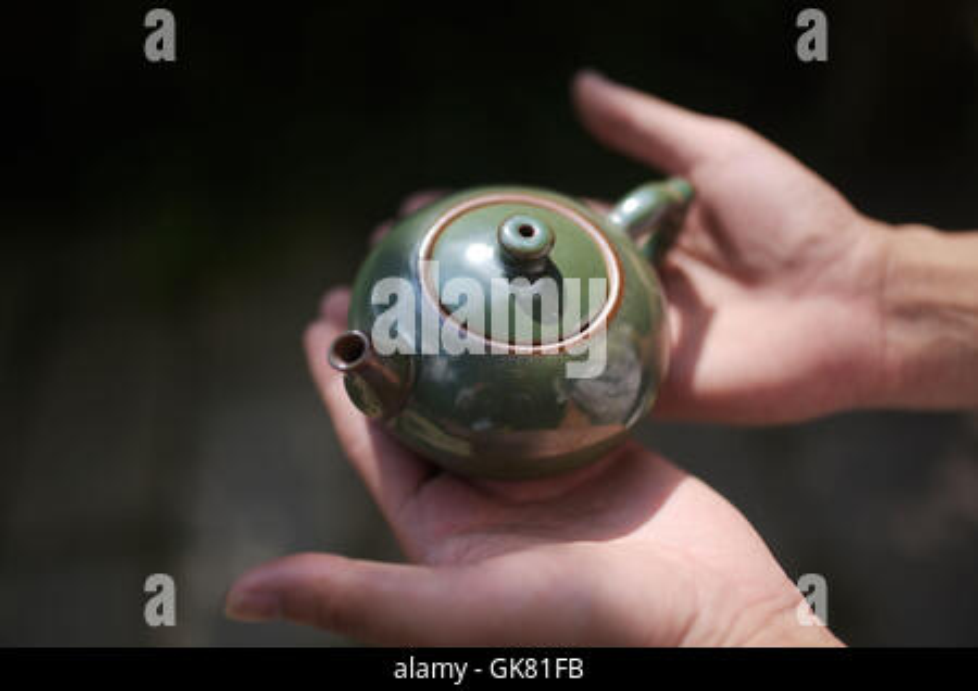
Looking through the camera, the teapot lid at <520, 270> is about 36.3 cm away.
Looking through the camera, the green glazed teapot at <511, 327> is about 36.3 cm away.
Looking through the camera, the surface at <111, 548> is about 54.0 cm away.
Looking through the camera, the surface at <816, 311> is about 47.0 cm away.
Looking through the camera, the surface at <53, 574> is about 53.3 cm away.
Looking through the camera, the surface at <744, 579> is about 37.1 cm away.
